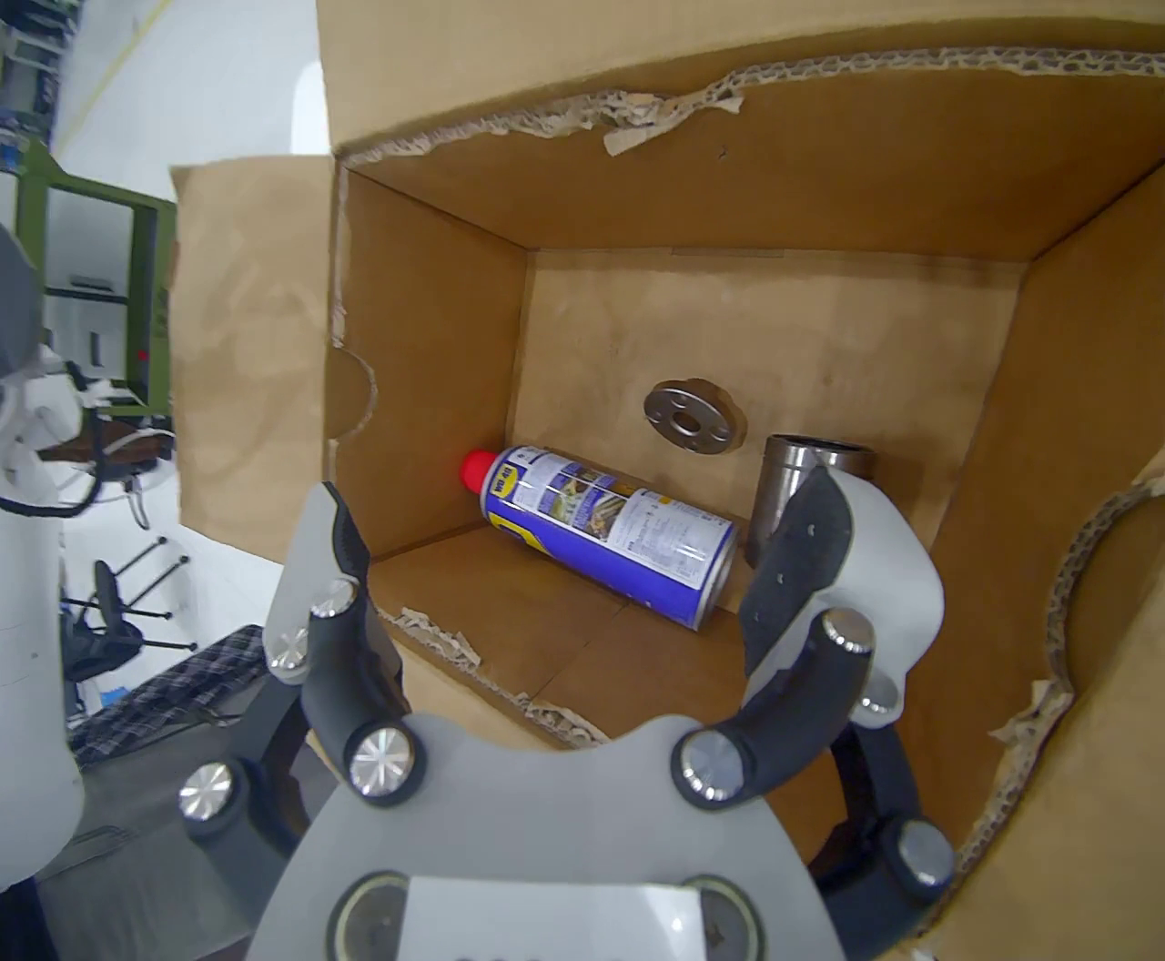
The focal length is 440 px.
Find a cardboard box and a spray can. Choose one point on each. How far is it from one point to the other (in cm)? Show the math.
Cardboard box: at (819, 180), depth ~ 14.6 cm
Spray can: at (609, 535), depth ~ 25.0 cm
Offset across the image ~ 15.7 cm
Depth offset = 25.0 - 14.6 = 10.4 cm
Straight-line distance = sqrt(offset across the image**2 + depth offset**2) = sqrt(15.7**2 + 10.4**2) = 18.8 cm
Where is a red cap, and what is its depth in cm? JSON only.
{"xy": [475, 467], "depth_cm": 32.9}
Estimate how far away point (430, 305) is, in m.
0.273
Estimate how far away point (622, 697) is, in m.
0.198
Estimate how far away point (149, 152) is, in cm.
208.9
